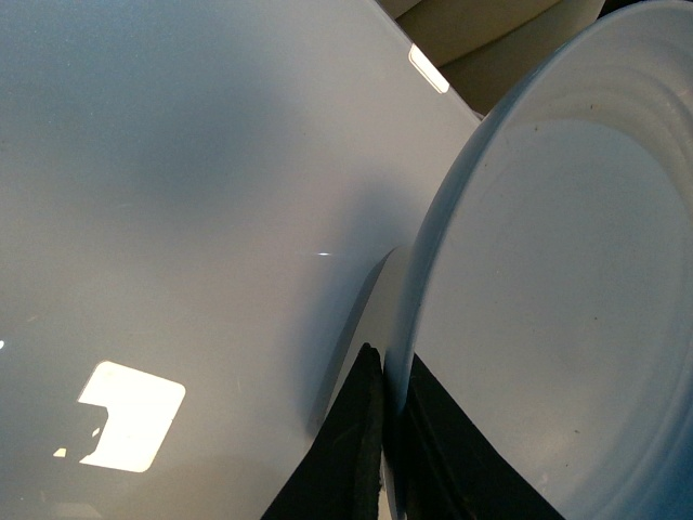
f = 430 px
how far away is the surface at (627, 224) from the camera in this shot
15.6 cm
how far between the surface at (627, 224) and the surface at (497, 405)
8.3 cm
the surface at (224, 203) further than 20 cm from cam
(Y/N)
Y
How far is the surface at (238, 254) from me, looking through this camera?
39.0 cm
